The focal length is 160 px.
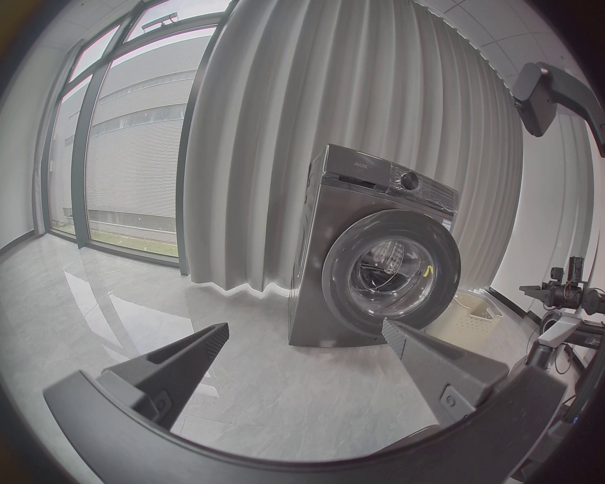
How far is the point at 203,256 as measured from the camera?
890mm

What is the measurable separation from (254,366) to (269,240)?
0.632 m

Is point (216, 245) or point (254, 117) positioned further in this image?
point (216, 245)

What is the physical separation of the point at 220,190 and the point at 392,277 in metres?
0.929

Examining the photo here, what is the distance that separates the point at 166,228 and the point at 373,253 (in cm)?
140.1

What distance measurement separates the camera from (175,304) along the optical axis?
0.748 metres

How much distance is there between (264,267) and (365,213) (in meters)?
0.677

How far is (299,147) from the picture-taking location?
790 mm

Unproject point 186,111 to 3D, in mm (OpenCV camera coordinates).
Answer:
(-673, -756, 665)

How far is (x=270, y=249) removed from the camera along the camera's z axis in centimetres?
94.4

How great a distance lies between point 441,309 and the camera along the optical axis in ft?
1.627

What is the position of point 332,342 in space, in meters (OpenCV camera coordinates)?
(0.145, 0.465, 0.673)

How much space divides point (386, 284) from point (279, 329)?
1.866ft

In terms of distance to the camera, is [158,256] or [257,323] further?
[158,256]

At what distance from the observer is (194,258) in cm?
87.1

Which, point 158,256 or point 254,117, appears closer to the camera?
point 254,117

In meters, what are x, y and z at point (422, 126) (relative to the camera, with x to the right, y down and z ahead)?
(0.796, -0.753, 0.776)

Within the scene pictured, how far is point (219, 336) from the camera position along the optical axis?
8.6 centimetres

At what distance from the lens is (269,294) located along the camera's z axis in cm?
103.8

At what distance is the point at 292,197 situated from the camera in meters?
0.877

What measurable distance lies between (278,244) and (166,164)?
0.962 meters
